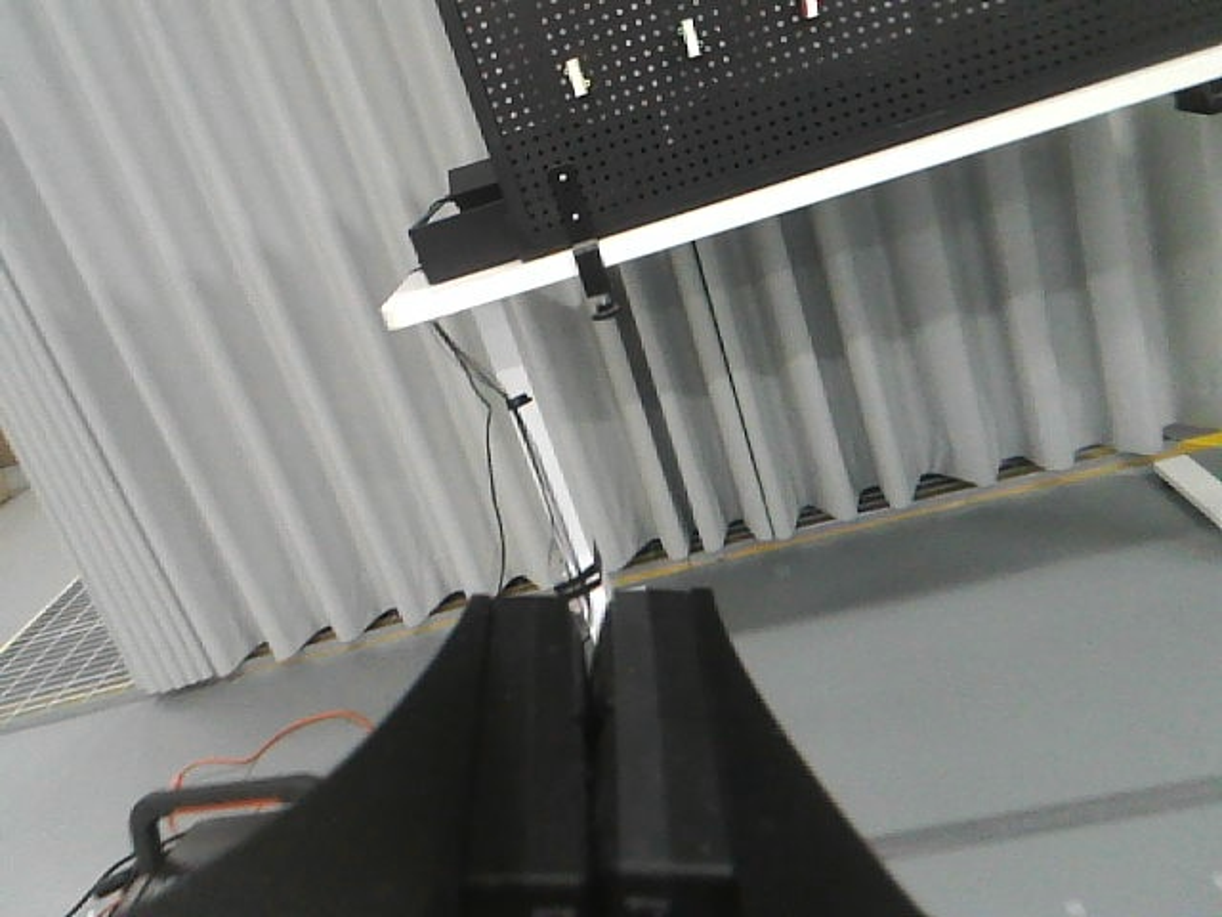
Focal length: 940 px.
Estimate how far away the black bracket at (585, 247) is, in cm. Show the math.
Physical span ≈ 17.8 cm
Edge pixels: (560, 167), (608, 318)
Span in pixels = sqrt((608 - 560)^2 + (318 - 167)^2) = 158 px
Depth = focal length * physical span / span in pixels = 940 * 17.8 / 158 = 105.9 cm
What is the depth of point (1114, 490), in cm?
179.0
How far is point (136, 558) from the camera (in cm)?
202.8
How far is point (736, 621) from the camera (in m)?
1.74
